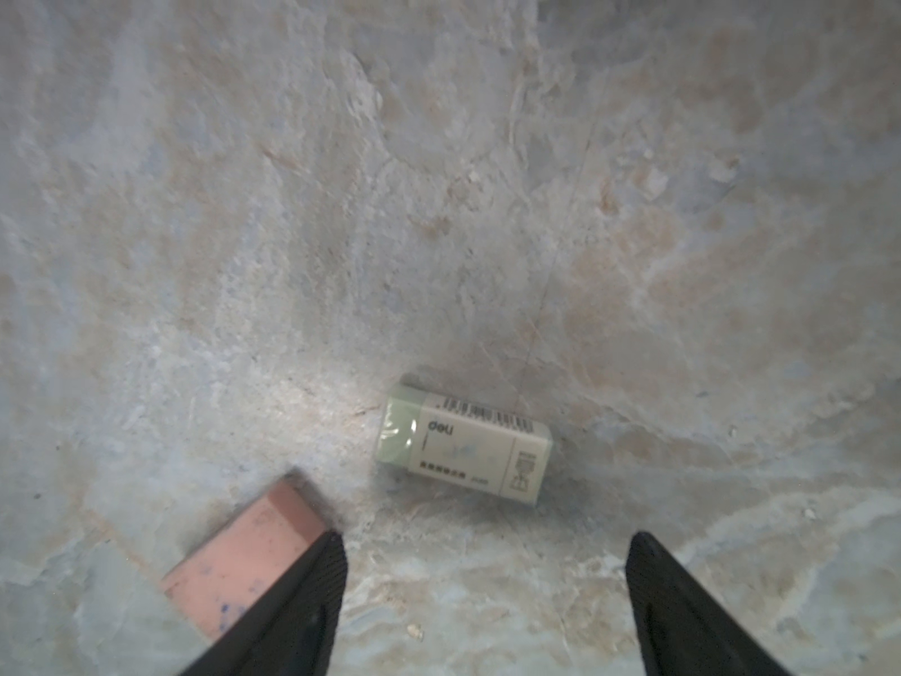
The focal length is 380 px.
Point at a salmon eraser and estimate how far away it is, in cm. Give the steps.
Location: (222, 578)
Endpoints: (184, 614), (301, 498)
Apparent size = √((301 - 184)² + (614 - 498)²) = 165 px
Real size ≈ 4.7 cm
Depth = focal length × real size / apparent size = 380 × 4.7 / 165 = 10.8 cm
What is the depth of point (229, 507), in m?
0.114
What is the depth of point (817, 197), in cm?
9.4
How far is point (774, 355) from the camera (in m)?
0.101
